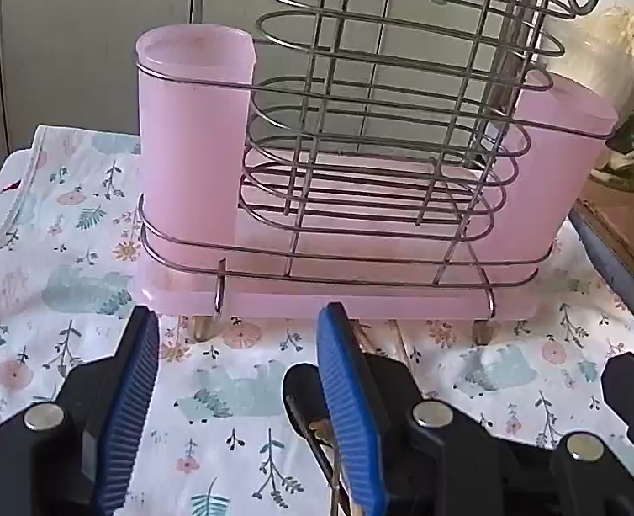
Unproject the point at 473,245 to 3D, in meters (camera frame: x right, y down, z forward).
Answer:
(0.102, -0.006, 0.327)

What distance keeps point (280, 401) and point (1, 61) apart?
3.140 feet

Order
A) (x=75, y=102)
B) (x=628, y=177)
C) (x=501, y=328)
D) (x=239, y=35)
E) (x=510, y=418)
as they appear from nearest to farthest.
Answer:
1. (x=239, y=35)
2. (x=510, y=418)
3. (x=501, y=328)
4. (x=628, y=177)
5. (x=75, y=102)

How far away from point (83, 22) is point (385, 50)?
63.0 centimetres

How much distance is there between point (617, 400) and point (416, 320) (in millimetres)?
206

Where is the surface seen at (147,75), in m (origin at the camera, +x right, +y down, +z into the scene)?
(-0.074, -0.080, 0.210)

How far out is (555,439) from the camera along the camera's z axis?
0.288m

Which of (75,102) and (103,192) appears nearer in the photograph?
(103,192)

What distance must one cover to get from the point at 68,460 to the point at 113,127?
1.061 m

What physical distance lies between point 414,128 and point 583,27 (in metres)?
0.658

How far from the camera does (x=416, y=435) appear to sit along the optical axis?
8.2cm

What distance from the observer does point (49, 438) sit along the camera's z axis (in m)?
0.070

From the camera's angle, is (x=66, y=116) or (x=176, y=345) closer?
(x=176, y=345)

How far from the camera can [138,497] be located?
222mm

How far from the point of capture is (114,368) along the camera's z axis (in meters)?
0.092

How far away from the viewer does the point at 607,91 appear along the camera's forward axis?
473 millimetres

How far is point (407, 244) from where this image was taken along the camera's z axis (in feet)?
1.130

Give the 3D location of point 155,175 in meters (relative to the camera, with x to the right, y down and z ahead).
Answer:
(-0.080, -0.041, 0.248)

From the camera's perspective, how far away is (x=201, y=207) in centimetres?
25.8

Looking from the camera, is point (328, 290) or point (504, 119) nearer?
point (504, 119)

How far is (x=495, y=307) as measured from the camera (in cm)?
32.4

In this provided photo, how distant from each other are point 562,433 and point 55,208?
15.38 inches

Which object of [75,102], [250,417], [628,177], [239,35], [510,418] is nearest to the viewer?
[239,35]
